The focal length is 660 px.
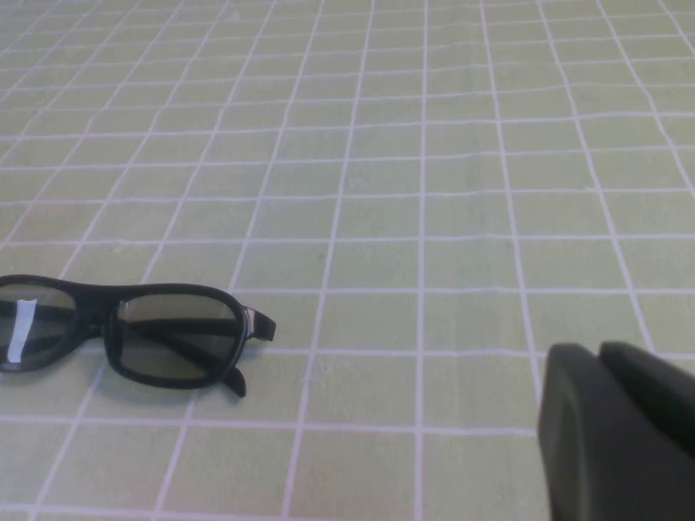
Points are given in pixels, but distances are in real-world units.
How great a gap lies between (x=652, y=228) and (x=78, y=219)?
343 millimetres

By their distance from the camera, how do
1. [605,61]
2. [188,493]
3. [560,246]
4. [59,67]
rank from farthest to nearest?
[59,67]
[605,61]
[560,246]
[188,493]

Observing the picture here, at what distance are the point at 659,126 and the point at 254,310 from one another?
0.30 m

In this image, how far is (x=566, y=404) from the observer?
10.6 cm

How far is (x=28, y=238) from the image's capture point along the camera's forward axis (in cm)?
41.6

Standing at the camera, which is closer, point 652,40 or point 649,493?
point 649,493

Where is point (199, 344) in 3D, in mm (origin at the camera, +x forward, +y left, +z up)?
(305, 68, -32)

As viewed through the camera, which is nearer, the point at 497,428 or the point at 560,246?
the point at 497,428

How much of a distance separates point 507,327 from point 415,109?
0.23 meters

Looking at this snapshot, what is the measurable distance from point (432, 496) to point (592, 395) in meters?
0.17

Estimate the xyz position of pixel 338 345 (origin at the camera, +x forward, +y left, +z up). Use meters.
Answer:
(0.317, 0.003, -0.034)

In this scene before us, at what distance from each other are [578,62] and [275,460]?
0.40 m

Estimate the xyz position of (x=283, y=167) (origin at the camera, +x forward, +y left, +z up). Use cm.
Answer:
(44.4, 4.1, 7.2)

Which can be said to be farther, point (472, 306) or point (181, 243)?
point (181, 243)

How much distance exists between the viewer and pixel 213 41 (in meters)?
0.64

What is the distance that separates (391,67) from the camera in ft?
1.78

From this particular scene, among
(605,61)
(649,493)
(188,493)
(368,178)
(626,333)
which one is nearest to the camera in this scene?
(649,493)

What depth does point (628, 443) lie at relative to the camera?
0.268ft

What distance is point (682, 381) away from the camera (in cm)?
9.9

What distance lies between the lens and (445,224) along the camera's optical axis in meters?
0.38

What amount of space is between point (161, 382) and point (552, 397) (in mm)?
220

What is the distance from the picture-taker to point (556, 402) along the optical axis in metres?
0.11

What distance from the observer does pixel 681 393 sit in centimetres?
9.5
